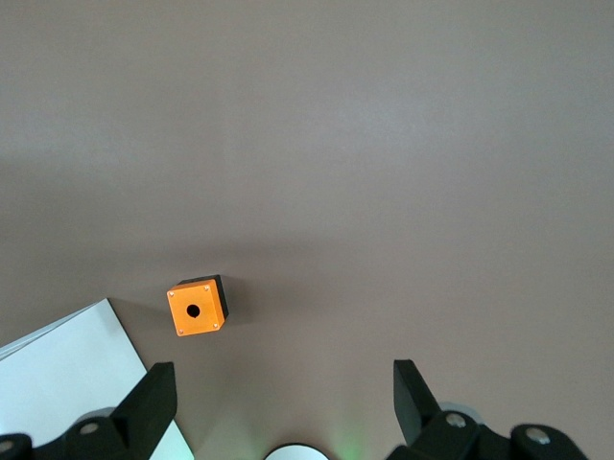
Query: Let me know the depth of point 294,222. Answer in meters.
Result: 0.629 meters
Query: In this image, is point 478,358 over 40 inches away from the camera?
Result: No
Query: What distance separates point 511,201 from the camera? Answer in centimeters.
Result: 60.9 centimeters
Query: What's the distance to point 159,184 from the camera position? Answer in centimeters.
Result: 62.7 centimeters
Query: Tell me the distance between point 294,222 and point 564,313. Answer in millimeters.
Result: 493 millimeters
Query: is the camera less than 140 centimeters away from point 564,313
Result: Yes
